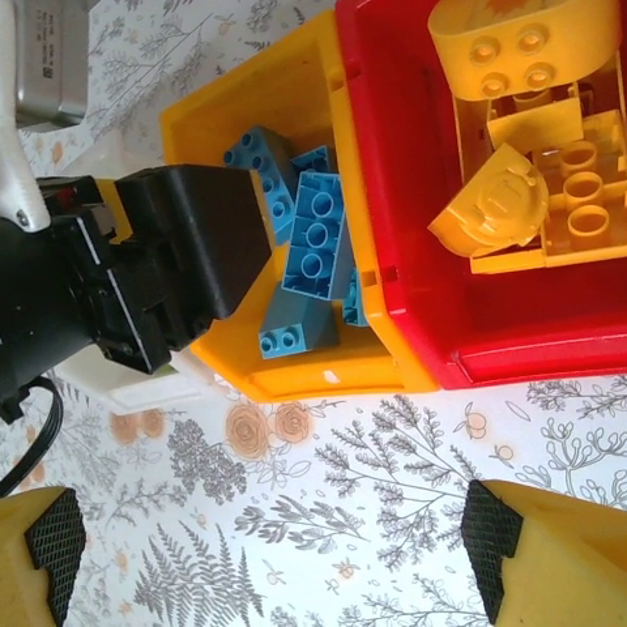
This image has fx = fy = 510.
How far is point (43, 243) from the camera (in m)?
0.172
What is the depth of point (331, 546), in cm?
32.6
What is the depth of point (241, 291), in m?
0.198
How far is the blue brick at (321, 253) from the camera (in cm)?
26.5
